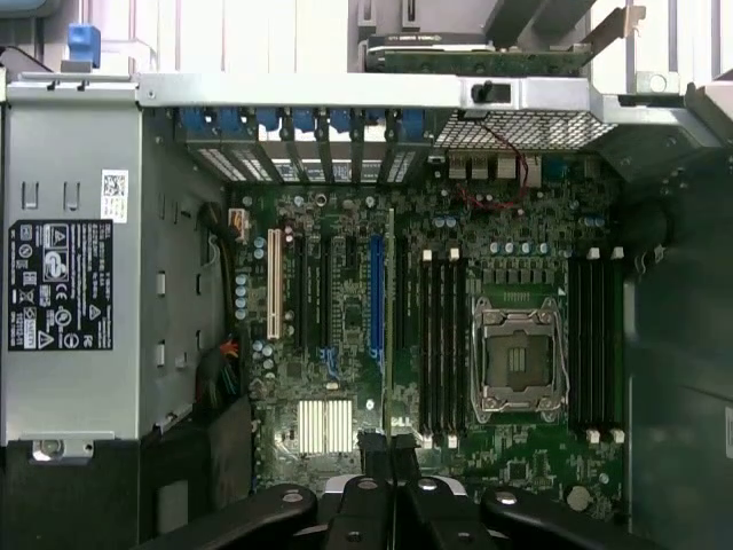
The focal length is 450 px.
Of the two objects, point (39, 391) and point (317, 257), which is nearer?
point (39, 391)

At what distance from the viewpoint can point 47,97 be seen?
0.21m

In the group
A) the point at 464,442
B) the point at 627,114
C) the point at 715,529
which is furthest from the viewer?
the point at 464,442

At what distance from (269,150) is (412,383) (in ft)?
0.69

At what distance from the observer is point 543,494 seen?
37.0 centimetres

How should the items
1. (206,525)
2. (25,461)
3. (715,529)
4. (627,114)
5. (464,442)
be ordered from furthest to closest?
(464,442) → (715,529) → (627,114) → (25,461) → (206,525)

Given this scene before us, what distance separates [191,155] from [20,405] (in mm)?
165

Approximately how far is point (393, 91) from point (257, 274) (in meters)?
0.20

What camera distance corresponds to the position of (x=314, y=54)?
1.275 feet

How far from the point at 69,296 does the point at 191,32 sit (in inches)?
10.97

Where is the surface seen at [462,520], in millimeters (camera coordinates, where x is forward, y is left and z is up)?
(88, -19, -47)

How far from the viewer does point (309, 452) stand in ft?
1.17

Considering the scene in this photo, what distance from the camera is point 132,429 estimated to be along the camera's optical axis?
219mm

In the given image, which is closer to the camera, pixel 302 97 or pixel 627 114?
pixel 302 97

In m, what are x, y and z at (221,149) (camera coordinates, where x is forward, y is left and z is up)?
(0.275, 0.088, 0.080)

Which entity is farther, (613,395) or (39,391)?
(613,395)

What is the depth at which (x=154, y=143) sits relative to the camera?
233mm

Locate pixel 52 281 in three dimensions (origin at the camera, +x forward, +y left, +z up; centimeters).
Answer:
(21.7, 15.3, 0.0)

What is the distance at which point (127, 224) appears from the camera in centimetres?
22.0

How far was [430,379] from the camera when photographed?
14.41 inches

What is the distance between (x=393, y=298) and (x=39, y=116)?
254mm

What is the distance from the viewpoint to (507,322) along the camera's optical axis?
0.36 meters

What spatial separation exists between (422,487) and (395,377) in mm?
262
